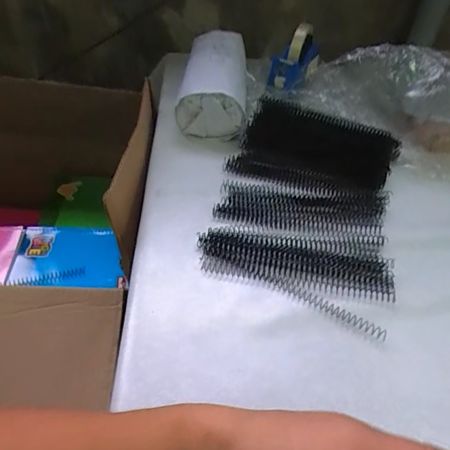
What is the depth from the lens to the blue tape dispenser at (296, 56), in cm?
71.7
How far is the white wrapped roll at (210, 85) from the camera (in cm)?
68.7
